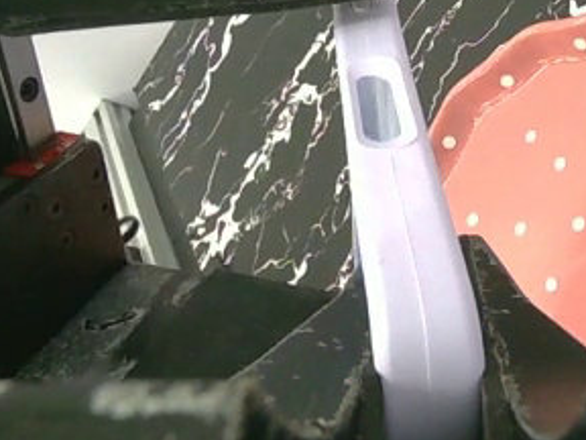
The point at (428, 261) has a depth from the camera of 89 mm.
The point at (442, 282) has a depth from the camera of 87 mm.
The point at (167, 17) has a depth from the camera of 128 mm.
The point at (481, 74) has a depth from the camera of 386 mm.
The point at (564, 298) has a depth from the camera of 333 mm.
